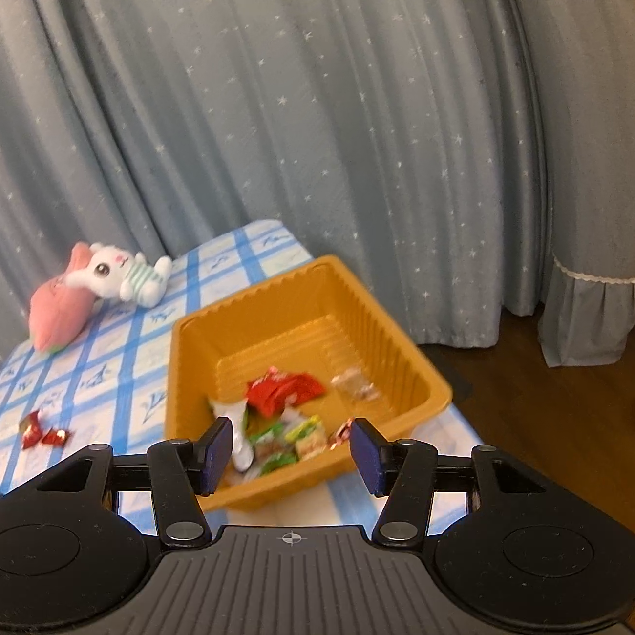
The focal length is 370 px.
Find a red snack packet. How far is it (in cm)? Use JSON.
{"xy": [280, 389], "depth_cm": 33.9}
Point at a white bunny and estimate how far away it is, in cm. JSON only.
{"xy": [119, 274], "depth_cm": 59.9}
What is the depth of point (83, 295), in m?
0.638
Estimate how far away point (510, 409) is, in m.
1.046
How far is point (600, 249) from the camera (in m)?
0.775
